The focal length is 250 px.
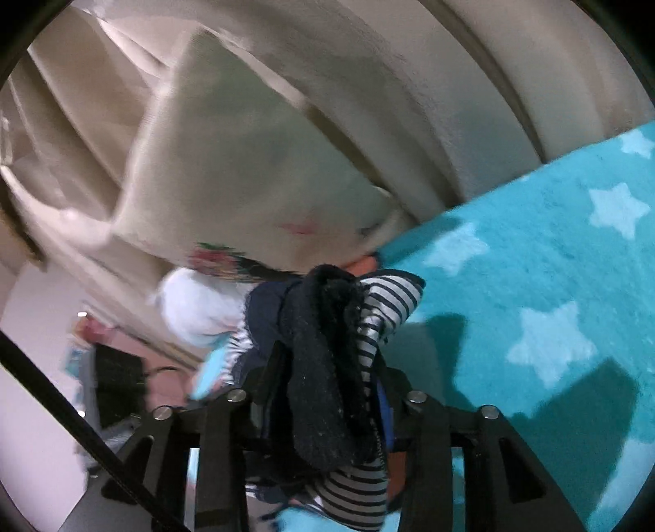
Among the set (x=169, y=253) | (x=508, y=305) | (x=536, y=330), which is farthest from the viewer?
(x=169, y=253)

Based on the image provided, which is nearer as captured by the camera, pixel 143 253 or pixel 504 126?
pixel 504 126

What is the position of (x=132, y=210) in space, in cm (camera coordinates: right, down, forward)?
(-23.2, -8.6, 23.2)

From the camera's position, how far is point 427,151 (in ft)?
0.664

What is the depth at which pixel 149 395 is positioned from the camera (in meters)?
0.197

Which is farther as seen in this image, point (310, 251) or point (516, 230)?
point (310, 251)

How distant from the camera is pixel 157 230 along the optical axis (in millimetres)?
239

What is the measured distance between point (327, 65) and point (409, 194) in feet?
0.501

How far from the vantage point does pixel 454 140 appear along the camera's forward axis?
0.575ft

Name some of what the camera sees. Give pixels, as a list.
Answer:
- pants [328,327]

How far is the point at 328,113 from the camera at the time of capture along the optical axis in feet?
0.576

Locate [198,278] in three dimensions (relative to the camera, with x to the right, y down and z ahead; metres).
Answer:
(-0.240, -0.005, 0.441)

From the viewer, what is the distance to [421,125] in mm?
178

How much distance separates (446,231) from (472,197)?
6.0 cm

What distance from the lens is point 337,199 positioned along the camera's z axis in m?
0.224

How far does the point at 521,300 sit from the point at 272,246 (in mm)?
231

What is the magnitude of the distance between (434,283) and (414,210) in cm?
10.1

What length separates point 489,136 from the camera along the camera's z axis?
15.6cm
